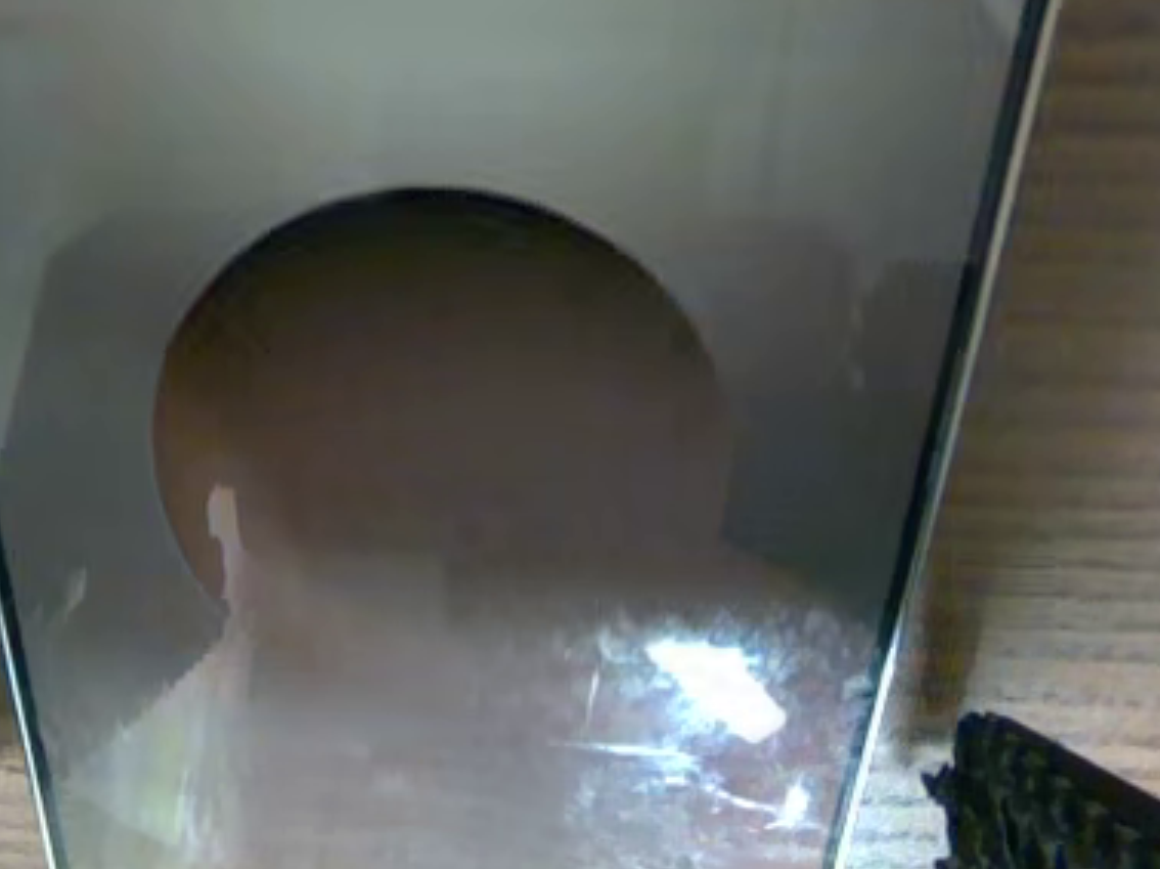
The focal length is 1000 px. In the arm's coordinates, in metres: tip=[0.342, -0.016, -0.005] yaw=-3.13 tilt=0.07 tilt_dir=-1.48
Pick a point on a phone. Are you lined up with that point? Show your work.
Phone: pixel (467, 323)
Going straight down, the gripper lands at: (465, 742)
Error right in the image ≈ -0.001 m
Error up in the image ≈ 0.043 m
Image right, in the arm's axes = (cos(yaw), sin(yaw)) = (cos(-3.13), sin(-3.13)) = (-1.000, -0.012)
Image up, in the arm's axes = (-sin(yaw), cos(yaw)) = (0.012, -1.000)
Move = error right × image right + error up × image up = -0.001 × (-1.000, -0.012) + 0.043 × (0.012, -1.000) = (0.002, -0.043) m
Goal = tip + move = (0.342, -0.016) + (0.002, -0.043) = (0.344, -0.059) m
Distance to move = √(0.002² + (-0.043)²) = 0.043 m
Lined up (within 0.02 m)? 0.043 ≥ 0.02, so no
